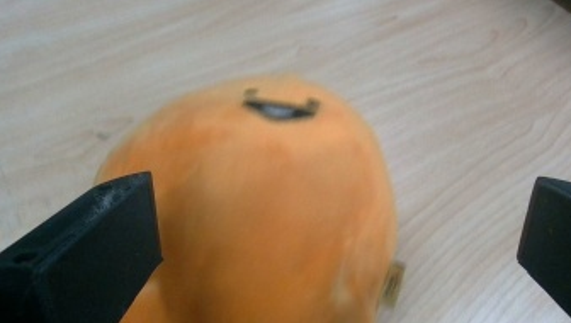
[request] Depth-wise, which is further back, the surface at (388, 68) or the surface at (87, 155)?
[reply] The surface at (388, 68), by depth.
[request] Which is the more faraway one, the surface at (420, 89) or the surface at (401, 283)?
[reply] The surface at (420, 89) is the farther one.
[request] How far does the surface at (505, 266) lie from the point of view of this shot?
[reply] Maybe 21.0 centimeters.
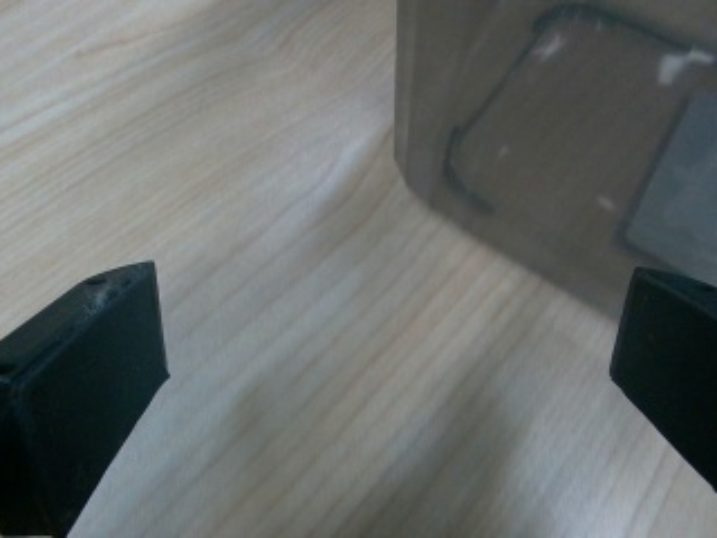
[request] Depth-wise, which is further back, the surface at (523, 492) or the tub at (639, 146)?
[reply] The tub at (639, 146), by depth.
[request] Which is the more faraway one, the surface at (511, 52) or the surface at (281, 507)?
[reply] The surface at (511, 52) is the farther one.
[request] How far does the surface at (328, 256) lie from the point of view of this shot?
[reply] Maybe 13.9 centimeters.
